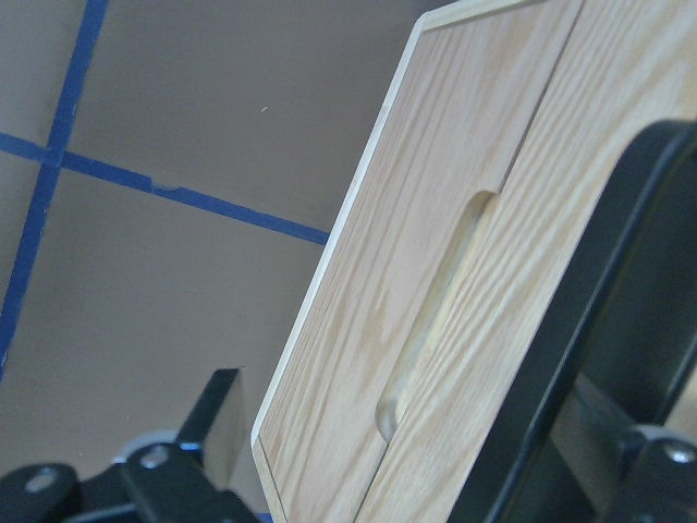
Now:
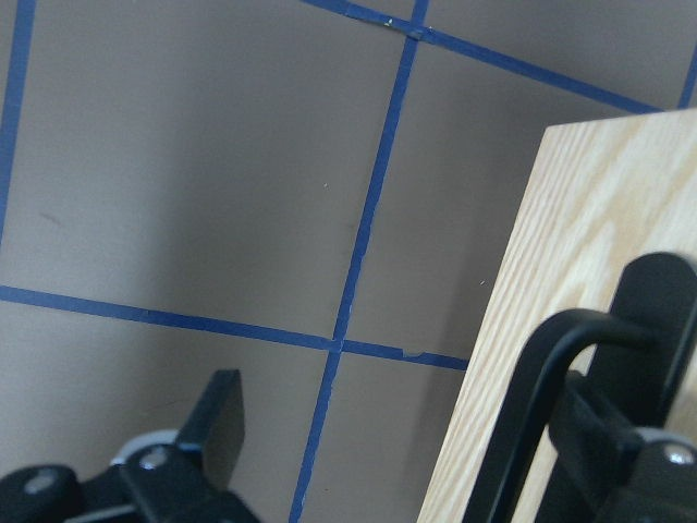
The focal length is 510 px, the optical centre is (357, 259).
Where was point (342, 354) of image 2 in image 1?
[61, 171]
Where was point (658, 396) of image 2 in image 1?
moved
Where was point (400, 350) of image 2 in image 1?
[146, 178]
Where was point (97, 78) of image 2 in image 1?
out of view
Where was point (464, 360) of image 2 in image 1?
[237, 205]
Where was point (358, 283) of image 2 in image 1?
[87, 76]
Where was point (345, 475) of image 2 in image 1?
[66, 334]
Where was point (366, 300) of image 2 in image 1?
[99, 101]
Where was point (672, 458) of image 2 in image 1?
on the gripper
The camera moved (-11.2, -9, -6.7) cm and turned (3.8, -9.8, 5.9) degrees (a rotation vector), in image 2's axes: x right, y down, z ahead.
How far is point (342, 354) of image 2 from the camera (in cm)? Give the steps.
In image 1: (61, 171)
Lens distortion: small
Corrected for the turn = (61, 171) rotated by (-3.8, 9.8, -5.9) degrees = (165, 235)
Shift in x = 165 - 342 = -177 px
Pixels from centre = 165 - 357 = -192 px
Depth = (focal length * move right - pixels from centre * move ahead) / shift = (510 * (-11.2) - (-192) * (-6.7)) / (-177) = (-5712 - 1286.4) / (-177) = -6998.4 / (-177) = 39.5 cm
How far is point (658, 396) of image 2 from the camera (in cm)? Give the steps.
In image 1: it moved, so can't triangulate
Estimated depth ~ 14.0 cm
